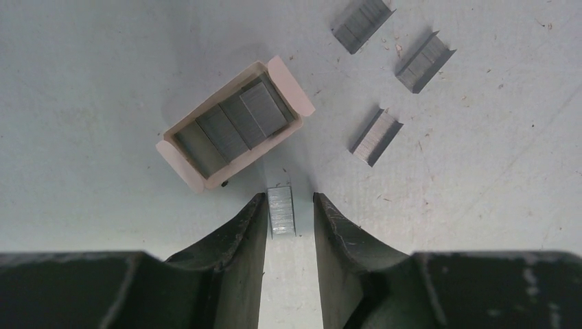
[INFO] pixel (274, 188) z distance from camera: 152 millimetres.
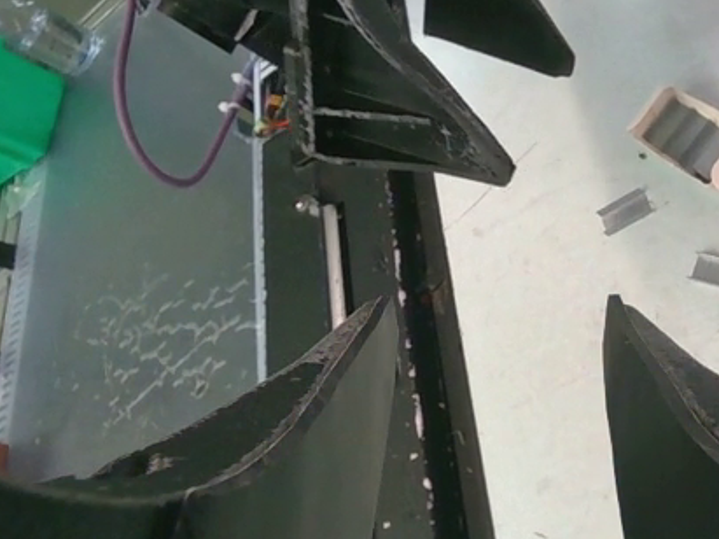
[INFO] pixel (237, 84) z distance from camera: 663 millimetres.
